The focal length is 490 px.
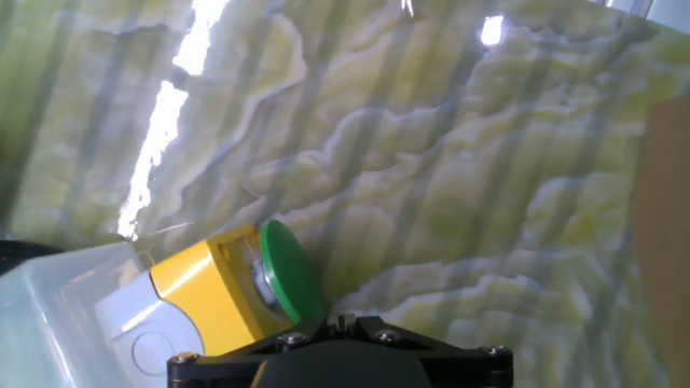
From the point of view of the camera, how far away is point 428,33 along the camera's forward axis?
28.0 cm

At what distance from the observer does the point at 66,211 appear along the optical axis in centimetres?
30.8

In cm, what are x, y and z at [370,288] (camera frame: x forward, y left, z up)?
(28.9, -1.3, -5.9)

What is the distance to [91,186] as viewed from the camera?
30.5 centimetres

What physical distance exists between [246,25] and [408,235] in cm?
15.8

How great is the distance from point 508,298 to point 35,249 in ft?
0.906

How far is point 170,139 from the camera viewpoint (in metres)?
0.299

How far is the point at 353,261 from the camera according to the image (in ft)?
0.951

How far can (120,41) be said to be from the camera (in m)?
0.300

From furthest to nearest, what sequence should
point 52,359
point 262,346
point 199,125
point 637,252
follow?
point 199,125
point 637,252
point 52,359
point 262,346

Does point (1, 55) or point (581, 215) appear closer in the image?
point (581, 215)

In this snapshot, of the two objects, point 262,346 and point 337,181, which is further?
point 337,181

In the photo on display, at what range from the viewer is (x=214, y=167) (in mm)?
297

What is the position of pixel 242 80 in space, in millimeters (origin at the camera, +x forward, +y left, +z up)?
(293, 64, 66)

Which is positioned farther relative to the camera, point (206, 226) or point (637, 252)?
point (206, 226)

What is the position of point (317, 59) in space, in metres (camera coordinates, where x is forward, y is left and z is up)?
(0.288, 0.018, 0.077)

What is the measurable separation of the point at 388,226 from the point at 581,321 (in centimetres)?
12.1

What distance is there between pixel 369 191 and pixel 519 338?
4.75 inches

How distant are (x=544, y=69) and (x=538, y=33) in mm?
20

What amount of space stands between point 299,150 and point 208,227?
0.074 m

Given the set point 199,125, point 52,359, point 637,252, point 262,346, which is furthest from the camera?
point 199,125

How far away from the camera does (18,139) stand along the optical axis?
31.0cm

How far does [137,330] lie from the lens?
222 mm
